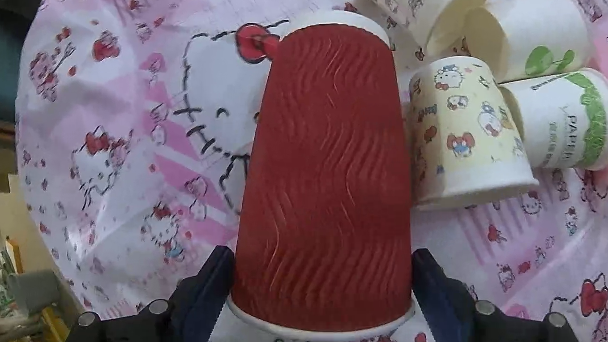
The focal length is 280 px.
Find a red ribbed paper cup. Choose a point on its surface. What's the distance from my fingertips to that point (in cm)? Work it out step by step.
Where the fingertips would meet: pixel (320, 251), depth ≈ 13.1 cm
Red ribbed paper cup: pixel (325, 236), depth ≈ 8.5 cm
Forward = object depth − fingertip depth = 8.5 − 13.1 = -4.6 cm
Right of the fingertips ≈ 0.2 cm
Down from the fingertips ≈ -1.7 cm
Total distance = √(forward² + right² + down²) = √((-4.6)² + 0.2² + (-1.7)²) = 4.9 cm
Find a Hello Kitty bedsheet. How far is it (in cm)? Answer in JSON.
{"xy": [168, 2], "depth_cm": 17.1}
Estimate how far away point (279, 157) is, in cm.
9.3
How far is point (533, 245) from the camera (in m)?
0.155
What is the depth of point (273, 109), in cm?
10.0
